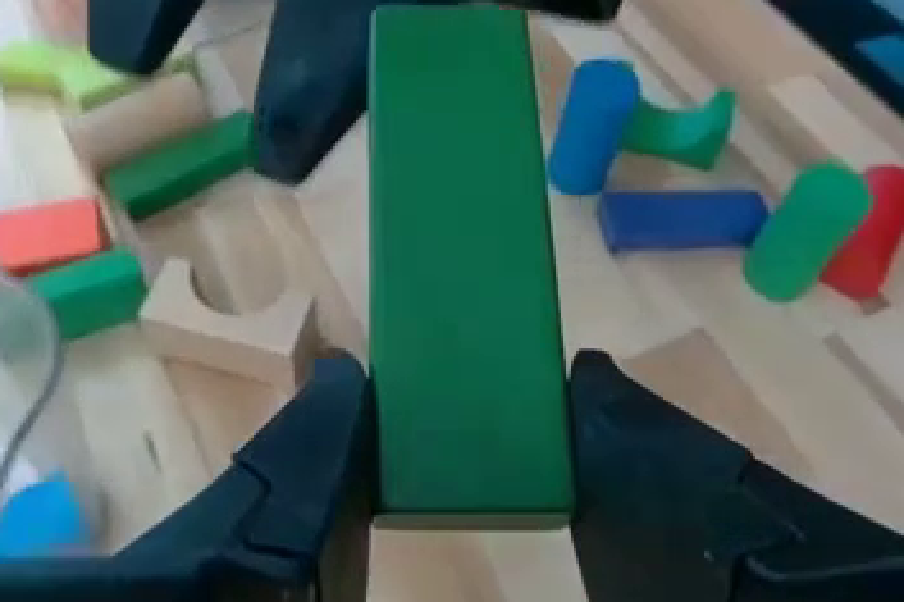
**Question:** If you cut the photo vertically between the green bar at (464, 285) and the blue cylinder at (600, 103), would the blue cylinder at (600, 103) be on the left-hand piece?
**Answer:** No.

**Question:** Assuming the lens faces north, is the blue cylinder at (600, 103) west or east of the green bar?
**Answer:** East.

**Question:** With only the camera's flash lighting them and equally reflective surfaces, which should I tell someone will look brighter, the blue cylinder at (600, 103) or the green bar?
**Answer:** The green bar.

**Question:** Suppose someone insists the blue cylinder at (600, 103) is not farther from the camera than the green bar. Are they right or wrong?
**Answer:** Wrong.

